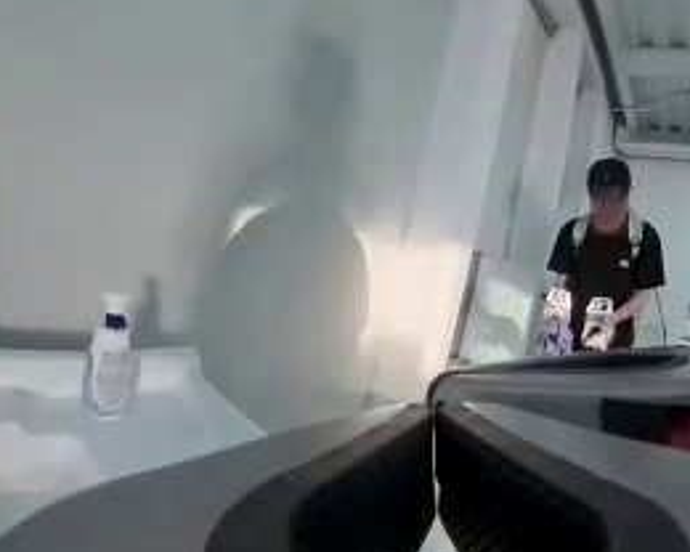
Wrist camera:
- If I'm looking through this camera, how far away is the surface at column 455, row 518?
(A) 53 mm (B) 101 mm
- B
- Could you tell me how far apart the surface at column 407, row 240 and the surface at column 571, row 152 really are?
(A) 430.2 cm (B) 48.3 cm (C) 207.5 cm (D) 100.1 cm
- C
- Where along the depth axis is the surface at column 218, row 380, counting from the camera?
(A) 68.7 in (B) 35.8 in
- B
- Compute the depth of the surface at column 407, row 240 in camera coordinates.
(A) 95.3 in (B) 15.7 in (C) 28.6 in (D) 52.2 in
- D
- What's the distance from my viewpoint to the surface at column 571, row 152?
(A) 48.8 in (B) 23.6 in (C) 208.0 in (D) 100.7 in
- D
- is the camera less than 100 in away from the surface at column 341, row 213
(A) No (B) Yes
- B
